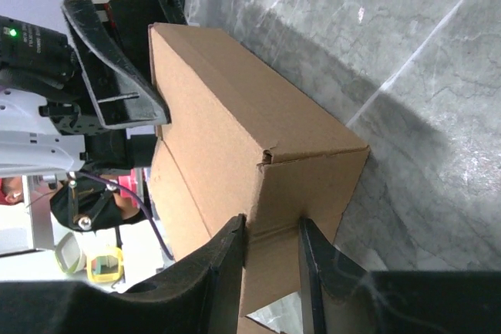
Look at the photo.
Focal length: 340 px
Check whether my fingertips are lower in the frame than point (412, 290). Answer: no
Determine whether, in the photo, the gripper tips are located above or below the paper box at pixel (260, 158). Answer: below
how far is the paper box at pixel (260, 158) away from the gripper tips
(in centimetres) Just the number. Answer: 4.0
